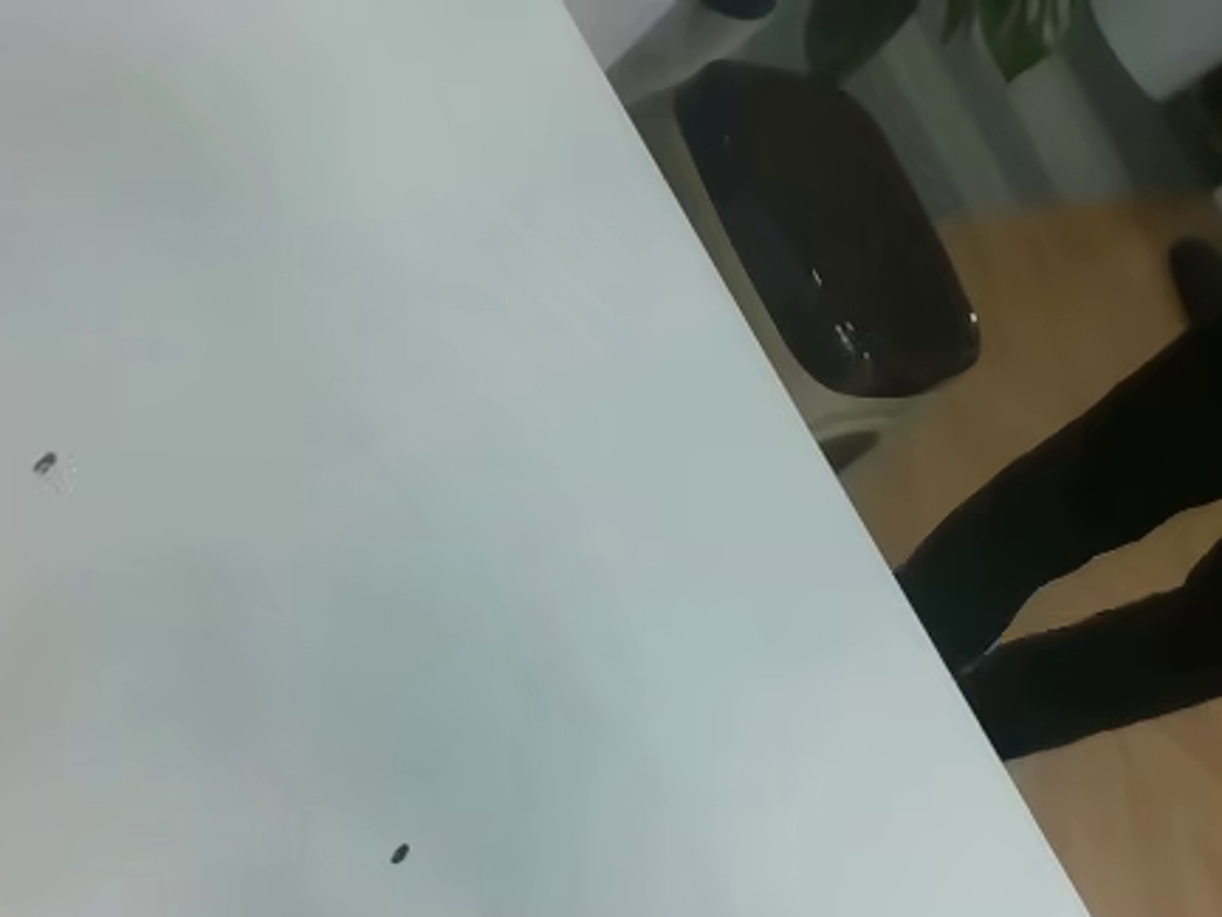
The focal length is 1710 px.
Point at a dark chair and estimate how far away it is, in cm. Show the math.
Position in the image: (833, 238)
Edges: (720, 62), (913, 397)
Span in the image = sqrt((913 - 720)^2 + (397 - 62)^2) = 387 px
Actual span ≈ 31.6 cm
Depth = focal length * actual span / span in the image = 1710 * 31.6 / 387 = 139.6 cm
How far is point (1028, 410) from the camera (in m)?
2.957
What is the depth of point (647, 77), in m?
1.402
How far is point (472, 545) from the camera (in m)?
0.502
